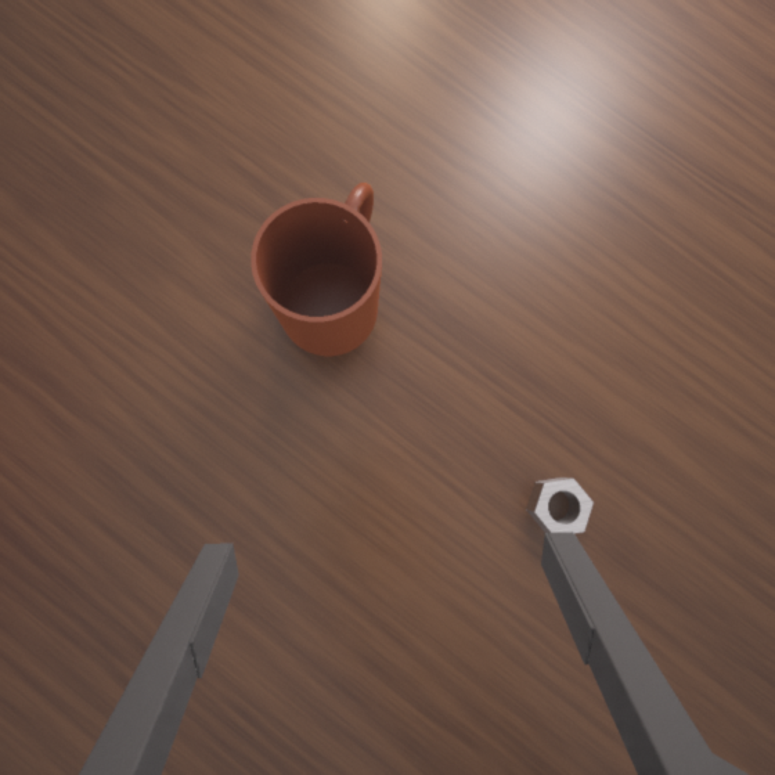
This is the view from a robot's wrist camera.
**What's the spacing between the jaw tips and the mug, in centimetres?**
31 centimeters.

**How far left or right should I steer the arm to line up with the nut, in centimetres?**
Right by 14 centimeters.

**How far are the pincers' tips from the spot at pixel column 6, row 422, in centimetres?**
38 centimeters.

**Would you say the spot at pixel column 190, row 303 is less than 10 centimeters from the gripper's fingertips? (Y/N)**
N.

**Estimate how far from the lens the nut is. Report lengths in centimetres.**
36 centimeters.

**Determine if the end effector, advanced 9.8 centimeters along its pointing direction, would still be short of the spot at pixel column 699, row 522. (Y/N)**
Y.

